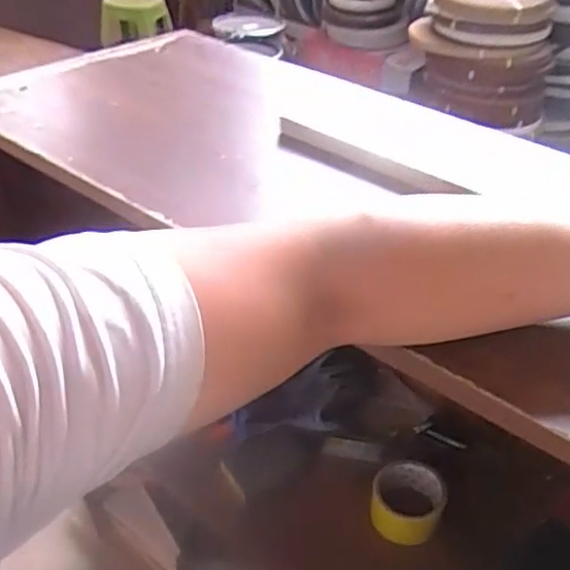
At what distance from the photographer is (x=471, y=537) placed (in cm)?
75.1

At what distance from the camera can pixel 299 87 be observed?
0.782 metres

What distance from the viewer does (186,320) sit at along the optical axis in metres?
0.297

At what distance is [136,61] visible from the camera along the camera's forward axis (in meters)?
0.853

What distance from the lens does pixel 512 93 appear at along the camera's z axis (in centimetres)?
227.6

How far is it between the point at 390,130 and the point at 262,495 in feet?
1.576

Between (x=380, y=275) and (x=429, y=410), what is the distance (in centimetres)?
59.9

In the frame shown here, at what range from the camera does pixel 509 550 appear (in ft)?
2.359

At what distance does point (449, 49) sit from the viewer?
223.8cm

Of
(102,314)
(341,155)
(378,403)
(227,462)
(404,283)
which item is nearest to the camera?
(102,314)

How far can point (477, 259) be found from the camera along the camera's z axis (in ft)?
1.135

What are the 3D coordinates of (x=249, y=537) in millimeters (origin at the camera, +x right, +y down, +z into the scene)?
(-45, 323, 807)

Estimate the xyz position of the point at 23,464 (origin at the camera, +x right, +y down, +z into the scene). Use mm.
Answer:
(-100, 70, 254)

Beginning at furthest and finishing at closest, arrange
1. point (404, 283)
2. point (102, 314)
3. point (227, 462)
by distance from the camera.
1. point (227, 462)
2. point (404, 283)
3. point (102, 314)

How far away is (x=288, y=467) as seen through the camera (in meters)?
0.838

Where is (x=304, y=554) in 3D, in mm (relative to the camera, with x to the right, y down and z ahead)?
(24, 338, 784)

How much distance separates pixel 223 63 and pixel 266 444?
1.627ft

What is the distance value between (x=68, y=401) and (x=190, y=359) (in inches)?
2.17

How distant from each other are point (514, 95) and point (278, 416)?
1.829 metres

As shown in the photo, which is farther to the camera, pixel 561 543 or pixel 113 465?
pixel 561 543

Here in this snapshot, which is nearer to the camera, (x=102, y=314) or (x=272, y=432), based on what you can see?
(x=102, y=314)

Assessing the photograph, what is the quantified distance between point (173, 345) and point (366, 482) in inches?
23.47

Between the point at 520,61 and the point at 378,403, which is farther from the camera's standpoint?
the point at 520,61
